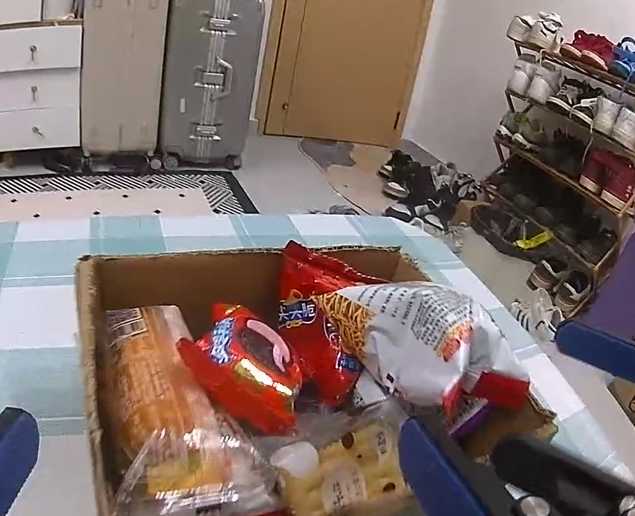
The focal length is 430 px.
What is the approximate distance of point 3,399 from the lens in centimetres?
25.5

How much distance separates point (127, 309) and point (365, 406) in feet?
0.492

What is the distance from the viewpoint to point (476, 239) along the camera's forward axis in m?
1.477

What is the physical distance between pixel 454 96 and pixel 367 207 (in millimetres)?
1543

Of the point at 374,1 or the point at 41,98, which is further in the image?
the point at 374,1

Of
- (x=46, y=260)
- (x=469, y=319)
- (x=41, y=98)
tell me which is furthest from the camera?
(x=41, y=98)

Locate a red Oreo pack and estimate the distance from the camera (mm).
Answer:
[245,367], 197 mm

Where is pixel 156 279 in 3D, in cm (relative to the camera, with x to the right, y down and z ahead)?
(-9.5, 1.2, 24.5)

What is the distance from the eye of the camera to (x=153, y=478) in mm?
146

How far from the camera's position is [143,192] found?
1532 millimetres

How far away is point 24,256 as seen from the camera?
402 millimetres

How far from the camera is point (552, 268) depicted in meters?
1.995

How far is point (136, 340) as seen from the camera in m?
0.215

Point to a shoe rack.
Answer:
[575,143]

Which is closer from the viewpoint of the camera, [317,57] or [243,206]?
[243,206]

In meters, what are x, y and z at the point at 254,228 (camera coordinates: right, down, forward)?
(-0.079, -0.038, 0.545)

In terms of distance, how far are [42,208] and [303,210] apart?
1.067 m

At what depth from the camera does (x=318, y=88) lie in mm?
2879

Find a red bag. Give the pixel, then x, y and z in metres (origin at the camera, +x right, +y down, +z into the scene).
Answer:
(307, 297), at (-0.006, 0.024, 0.270)

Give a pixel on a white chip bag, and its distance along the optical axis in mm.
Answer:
[420,346], 207 mm

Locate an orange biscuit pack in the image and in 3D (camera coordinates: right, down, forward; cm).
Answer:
(146, 381), at (-8.0, 5.9, 18.8)

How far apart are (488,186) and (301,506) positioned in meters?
2.420
